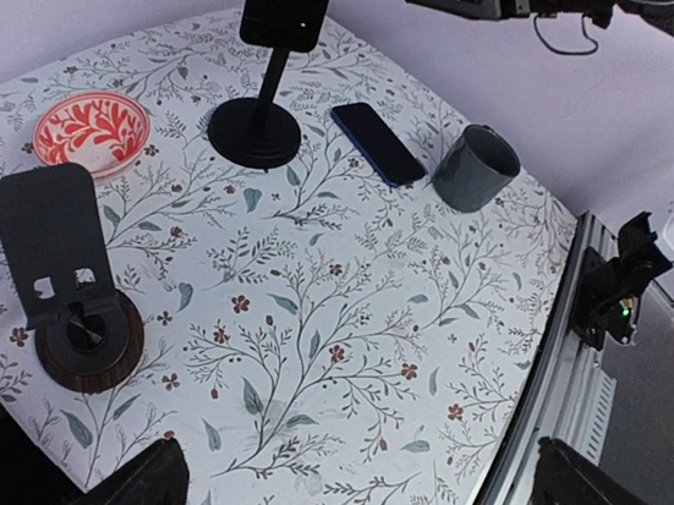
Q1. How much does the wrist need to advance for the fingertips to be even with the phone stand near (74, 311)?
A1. 14.8 cm

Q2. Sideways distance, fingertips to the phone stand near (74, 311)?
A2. 20.4 cm left

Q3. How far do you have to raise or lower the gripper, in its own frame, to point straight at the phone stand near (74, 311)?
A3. 5.6 cm down

